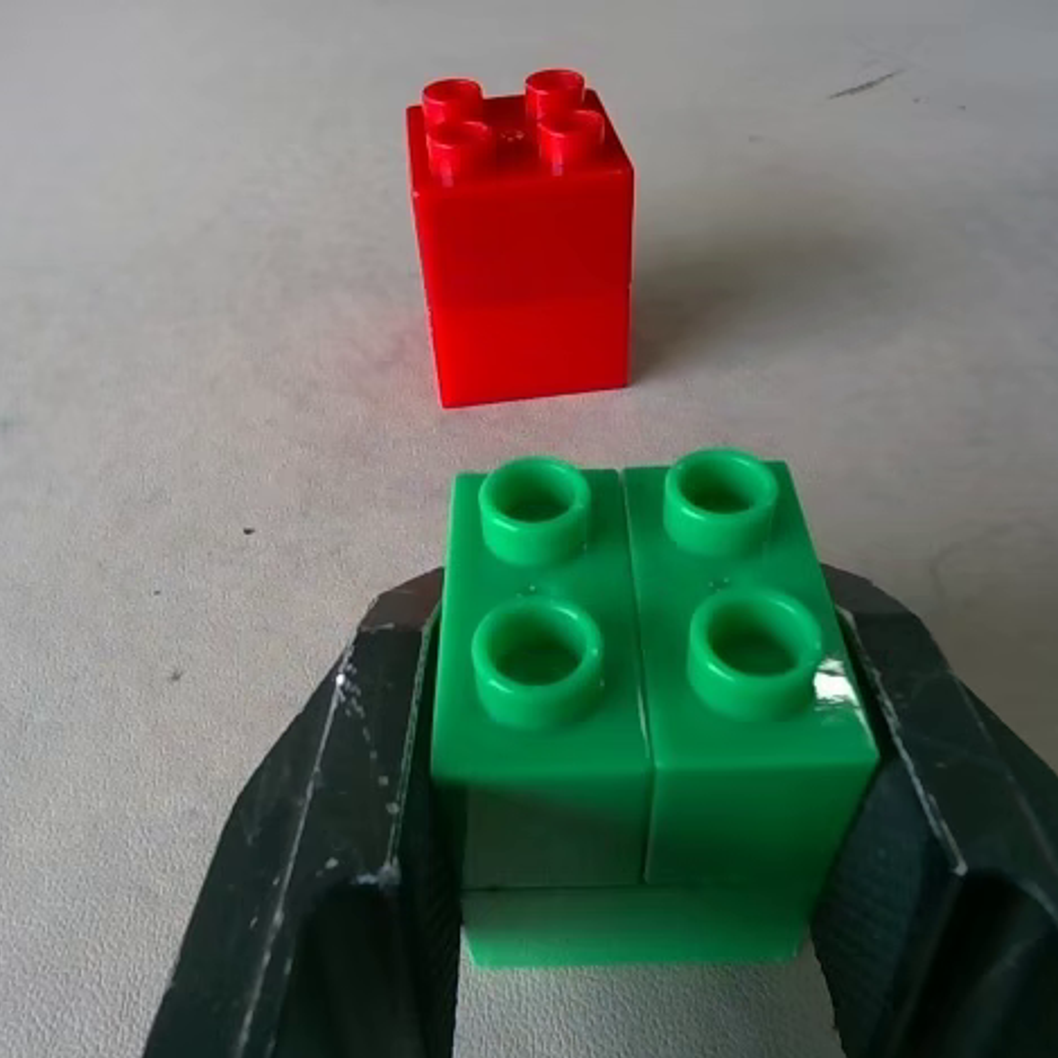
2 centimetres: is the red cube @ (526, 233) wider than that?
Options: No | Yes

Yes

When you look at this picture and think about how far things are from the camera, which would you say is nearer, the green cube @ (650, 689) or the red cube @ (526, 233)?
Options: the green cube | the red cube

the green cube

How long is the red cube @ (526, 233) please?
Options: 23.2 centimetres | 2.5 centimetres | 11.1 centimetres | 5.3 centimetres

5.3 centimetres

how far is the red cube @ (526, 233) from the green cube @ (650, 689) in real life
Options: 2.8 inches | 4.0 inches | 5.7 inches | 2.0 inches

4.0 inches

